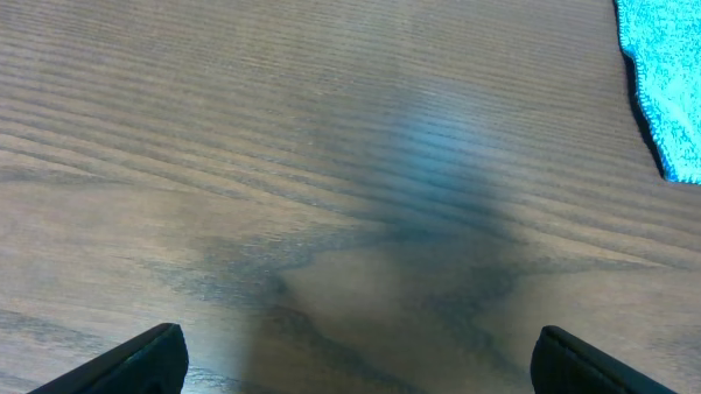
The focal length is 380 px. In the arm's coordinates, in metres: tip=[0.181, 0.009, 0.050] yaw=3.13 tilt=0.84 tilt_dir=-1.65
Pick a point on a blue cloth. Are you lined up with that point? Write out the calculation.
Blue cloth: at (680, 81)
Spot straight below the gripper: (340, 351)
Gap right in the picture ~ 0.194 m
Gap up in the picture ~ 0.150 m
Picture right, in the arm's axes = (cos(yaw), sin(yaw)) = (cos(3.13), sin(3.13)) = (-1.000, 0.012)
Picture up, in the arm's axes = (-sin(yaw), cos(yaw)) = (-0.012, -1.000)
Move = gap right * picture right + gap up * picture up = 0.194 * (-1.000, 0.012) + 0.150 * (-0.012, -1.000) = (-0.196, -0.148) m
Target = tip + move = (0.181, 0.009) + (-0.196, -0.148) = (-0.015, -0.139) m
Distance to move = sqrt((-0.196)**2 + (-0.148)**2) = 0.246 m
Lined up (within 0.02 m)? 0.246 >= 0.02, so no
